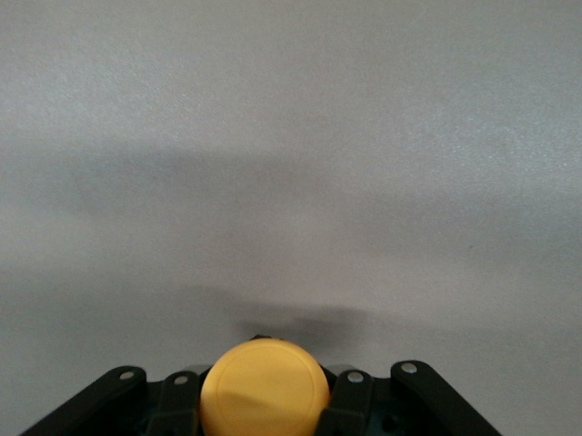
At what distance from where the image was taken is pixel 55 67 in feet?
0.54

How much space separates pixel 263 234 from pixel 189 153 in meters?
0.05

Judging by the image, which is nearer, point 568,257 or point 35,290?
point 568,257

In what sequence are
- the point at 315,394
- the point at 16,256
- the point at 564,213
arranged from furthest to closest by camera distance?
the point at 16,256 → the point at 564,213 → the point at 315,394

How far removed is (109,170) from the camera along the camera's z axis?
0.17m

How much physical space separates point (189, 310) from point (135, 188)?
67mm

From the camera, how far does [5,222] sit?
0.594 ft

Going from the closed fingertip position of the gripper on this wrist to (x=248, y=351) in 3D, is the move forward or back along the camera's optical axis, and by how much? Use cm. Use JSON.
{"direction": "back", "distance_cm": 5.3}

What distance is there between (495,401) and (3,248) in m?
0.27

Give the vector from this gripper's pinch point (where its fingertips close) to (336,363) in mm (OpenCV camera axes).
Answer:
(32, 13, 14)

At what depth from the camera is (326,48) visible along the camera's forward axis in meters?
0.15

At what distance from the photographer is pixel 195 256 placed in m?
0.17

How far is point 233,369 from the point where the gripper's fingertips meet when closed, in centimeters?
5.9

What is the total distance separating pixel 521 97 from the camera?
0.15 meters

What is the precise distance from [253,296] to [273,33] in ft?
0.40

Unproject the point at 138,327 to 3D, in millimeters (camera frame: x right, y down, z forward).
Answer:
(-82, 57, 185)

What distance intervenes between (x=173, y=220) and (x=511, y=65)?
0.550ft

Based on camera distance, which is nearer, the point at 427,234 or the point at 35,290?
the point at 427,234

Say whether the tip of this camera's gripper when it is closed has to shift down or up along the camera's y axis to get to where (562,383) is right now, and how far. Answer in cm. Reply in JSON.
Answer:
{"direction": "down", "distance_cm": 2.0}

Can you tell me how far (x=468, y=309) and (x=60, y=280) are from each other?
208 mm

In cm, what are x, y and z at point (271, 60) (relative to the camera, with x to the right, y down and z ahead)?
(-1.0, -7.1, 15.7)

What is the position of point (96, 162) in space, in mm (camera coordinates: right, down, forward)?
(-96, -28, 171)

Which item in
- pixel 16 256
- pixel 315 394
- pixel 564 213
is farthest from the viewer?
pixel 16 256

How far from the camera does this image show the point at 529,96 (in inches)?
5.90

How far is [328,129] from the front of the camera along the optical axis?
16.0 centimetres

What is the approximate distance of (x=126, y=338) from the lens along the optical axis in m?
0.19

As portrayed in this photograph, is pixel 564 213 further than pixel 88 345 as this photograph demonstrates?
No
